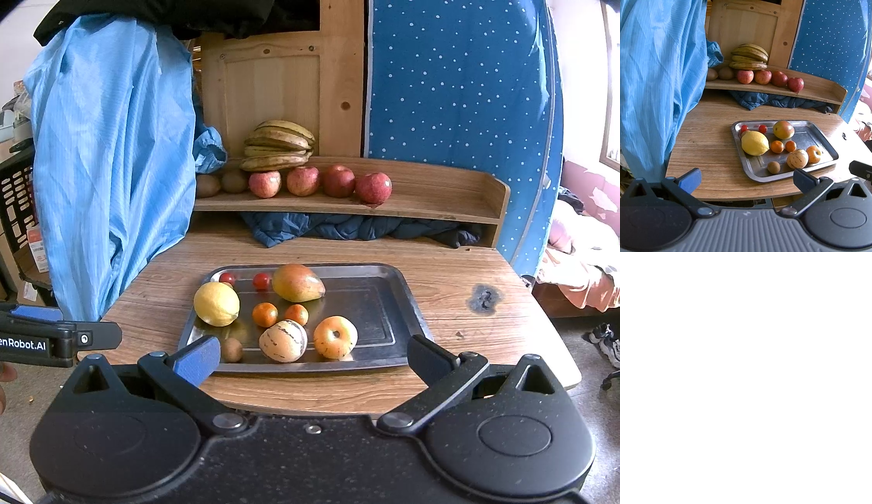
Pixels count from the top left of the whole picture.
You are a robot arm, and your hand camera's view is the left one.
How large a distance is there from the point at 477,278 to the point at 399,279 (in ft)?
0.504

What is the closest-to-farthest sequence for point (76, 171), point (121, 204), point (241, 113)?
point (76, 171), point (121, 204), point (241, 113)

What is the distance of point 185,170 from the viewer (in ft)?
1.644

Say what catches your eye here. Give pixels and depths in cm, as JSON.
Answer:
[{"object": "wooden table", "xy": [446, 271], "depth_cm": 46.5}, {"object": "pale wooden panel", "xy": [271, 85], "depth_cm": 51.6}, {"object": "blue white-dotted board", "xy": [458, 97], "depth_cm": 46.8}, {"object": "light blue garment", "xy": [112, 163], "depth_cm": 35.0}]

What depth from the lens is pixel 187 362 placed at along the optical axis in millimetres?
95

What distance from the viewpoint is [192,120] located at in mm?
522

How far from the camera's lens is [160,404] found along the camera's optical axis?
5.6 centimetres

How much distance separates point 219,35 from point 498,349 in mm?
759

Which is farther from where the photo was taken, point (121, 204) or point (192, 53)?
point (192, 53)

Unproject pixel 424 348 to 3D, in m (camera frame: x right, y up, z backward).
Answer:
(0.046, -0.033, -0.110)

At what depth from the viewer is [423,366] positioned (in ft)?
0.355

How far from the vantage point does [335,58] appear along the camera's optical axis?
0.469m

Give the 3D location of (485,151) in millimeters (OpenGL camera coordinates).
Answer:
(383, 257, -525)

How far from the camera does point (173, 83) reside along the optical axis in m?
0.457

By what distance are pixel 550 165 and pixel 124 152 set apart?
834 millimetres

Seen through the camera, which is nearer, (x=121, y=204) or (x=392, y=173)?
(x=121, y=204)

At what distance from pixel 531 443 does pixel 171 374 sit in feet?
0.303

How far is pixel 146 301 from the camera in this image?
0.398 meters
